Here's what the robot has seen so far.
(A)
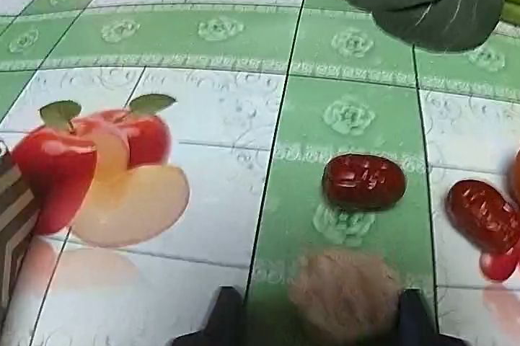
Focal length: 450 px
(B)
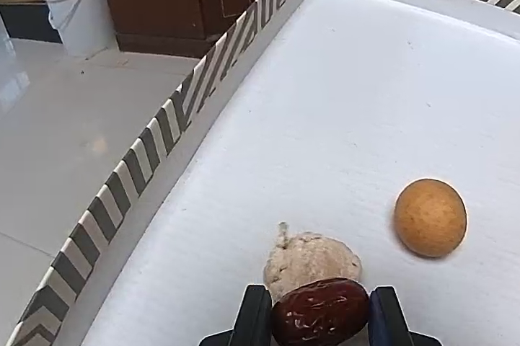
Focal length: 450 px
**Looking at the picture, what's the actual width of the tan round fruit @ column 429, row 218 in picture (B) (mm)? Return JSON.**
{"value_mm": 27}

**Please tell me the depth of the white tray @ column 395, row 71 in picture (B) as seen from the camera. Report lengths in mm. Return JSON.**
{"value_mm": 227}

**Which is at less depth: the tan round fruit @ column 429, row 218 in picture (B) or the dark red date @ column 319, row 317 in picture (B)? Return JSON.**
{"value": "dark red date"}

